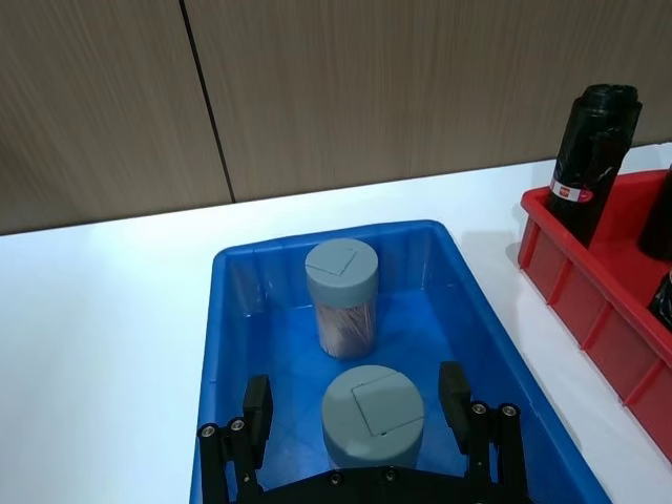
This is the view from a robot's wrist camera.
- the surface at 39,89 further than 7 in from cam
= yep
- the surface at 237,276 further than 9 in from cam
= yep
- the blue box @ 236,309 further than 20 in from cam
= nope
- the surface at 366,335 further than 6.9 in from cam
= yep
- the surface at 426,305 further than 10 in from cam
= yep
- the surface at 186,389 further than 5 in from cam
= yep
